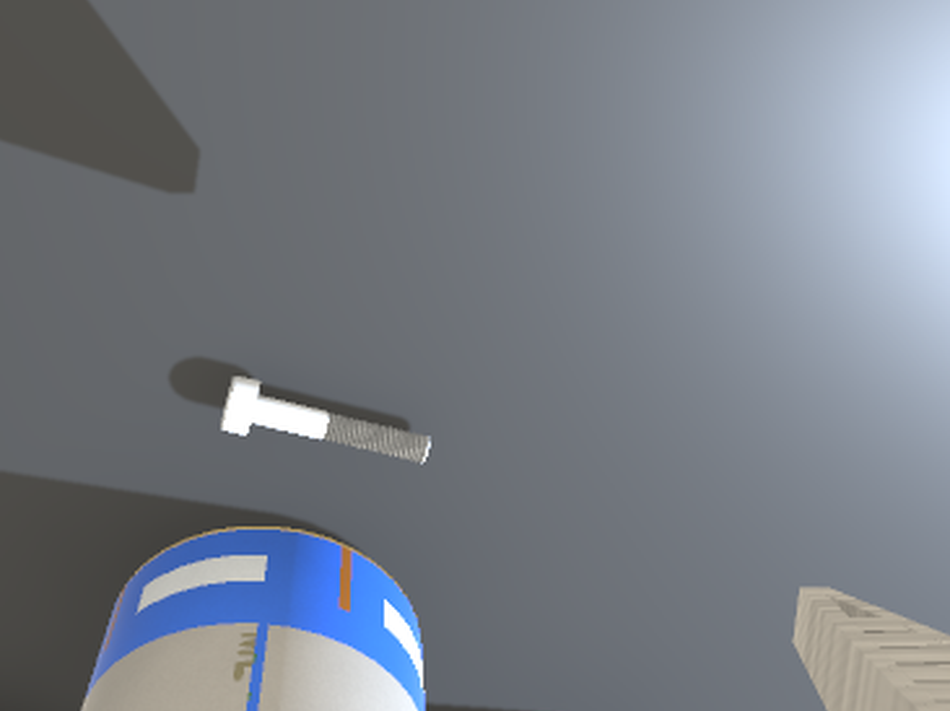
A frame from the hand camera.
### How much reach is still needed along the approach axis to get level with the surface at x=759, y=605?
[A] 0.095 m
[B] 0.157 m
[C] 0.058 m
[A]

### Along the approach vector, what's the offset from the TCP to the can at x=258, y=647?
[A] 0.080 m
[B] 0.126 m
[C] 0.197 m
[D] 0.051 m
[D]

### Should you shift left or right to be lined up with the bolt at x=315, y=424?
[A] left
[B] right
[A]

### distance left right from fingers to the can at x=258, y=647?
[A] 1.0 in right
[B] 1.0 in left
[B]

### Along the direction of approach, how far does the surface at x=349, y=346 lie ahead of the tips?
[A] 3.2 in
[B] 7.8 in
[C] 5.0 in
[A]

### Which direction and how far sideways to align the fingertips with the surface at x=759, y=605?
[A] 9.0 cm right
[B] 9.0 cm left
[A]

